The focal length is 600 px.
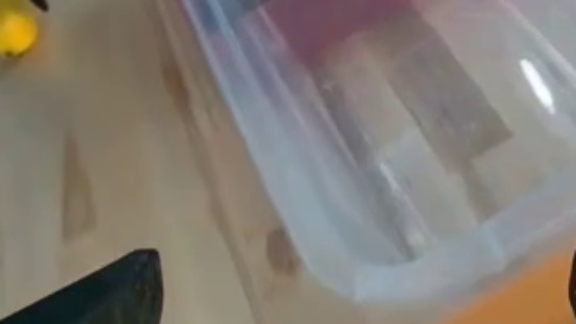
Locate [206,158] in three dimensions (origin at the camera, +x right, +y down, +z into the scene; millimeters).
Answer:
(-56, -3, 423)

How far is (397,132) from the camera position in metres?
0.37

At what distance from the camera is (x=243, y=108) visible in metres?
0.23

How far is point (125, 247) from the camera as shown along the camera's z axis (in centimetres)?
41.3

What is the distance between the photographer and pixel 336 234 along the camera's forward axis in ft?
0.61

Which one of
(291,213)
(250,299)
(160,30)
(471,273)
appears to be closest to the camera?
(471,273)

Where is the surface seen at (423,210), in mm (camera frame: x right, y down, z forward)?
(77, 27, 338)

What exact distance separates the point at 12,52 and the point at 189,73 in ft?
0.68

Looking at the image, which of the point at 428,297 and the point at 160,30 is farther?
the point at 160,30

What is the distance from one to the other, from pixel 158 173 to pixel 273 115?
0.23m

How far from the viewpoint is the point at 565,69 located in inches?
13.55

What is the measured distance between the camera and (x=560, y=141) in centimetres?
32.4

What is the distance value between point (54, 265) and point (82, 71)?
18.1 centimetres

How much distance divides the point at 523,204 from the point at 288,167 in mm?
78

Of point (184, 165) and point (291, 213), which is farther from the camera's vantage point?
point (184, 165)

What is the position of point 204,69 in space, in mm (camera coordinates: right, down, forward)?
(-63, -71, 467)

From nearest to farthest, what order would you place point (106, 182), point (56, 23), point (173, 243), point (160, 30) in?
point (173, 243)
point (106, 182)
point (160, 30)
point (56, 23)

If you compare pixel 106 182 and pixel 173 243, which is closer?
pixel 173 243

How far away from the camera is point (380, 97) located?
0.39 m

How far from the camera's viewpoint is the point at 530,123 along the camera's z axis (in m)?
0.34

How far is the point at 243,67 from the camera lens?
236 millimetres

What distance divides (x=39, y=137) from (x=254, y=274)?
250 mm

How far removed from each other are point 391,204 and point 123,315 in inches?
10.76
